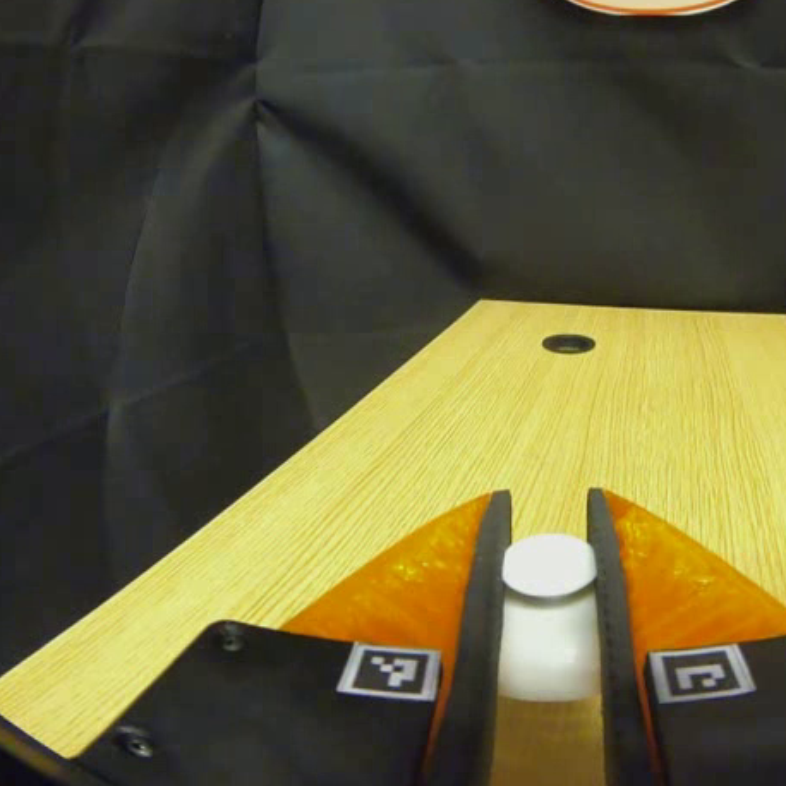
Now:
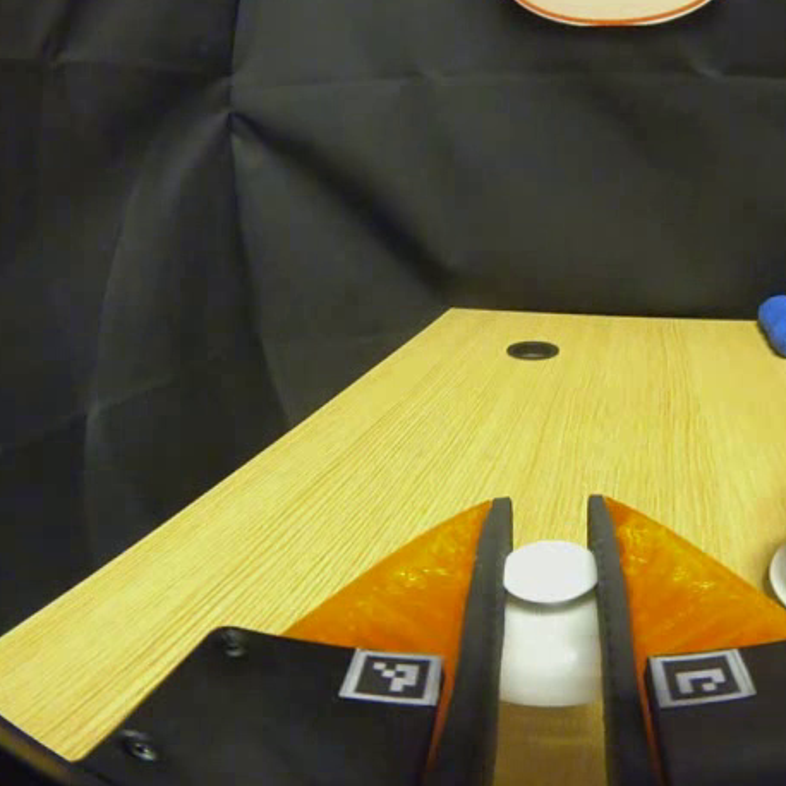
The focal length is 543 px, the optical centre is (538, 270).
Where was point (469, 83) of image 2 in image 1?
[503, 71]
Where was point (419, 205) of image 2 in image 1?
[451, 195]
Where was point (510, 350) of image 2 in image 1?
[546, 344]
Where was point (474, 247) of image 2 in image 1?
[507, 239]
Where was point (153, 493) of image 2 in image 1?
[176, 490]
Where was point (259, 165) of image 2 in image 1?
[286, 153]
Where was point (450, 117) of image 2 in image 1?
[483, 106]
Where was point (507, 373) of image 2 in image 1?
[545, 367]
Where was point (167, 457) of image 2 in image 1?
[191, 453]
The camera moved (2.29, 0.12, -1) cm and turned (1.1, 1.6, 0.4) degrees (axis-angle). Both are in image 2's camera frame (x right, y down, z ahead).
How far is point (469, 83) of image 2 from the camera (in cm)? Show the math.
Same point in image 1: (503, 71)
Lens distortion: too large to triangulate
Depth: about 59.4 cm
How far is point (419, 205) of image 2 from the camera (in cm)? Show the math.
Same point in image 1: (451, 195)
Lens distortion: too large to triangulate
Depth: about 63.5 cm
